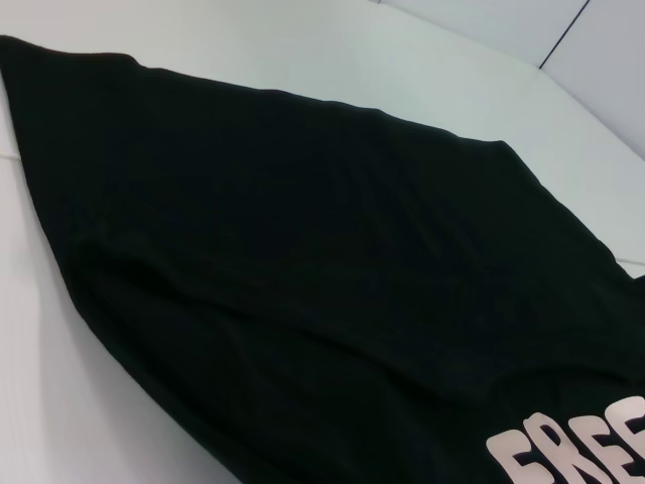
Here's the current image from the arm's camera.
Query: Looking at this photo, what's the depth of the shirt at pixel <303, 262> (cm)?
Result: 35.8 cm.
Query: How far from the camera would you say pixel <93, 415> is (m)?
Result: 0.229 m.
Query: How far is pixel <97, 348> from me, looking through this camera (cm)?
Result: 25.3 cm.
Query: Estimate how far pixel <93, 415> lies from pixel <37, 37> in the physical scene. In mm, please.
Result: 291 mm.
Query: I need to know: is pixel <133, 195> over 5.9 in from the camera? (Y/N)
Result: Y.
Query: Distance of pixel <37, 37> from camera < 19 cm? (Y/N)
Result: N.
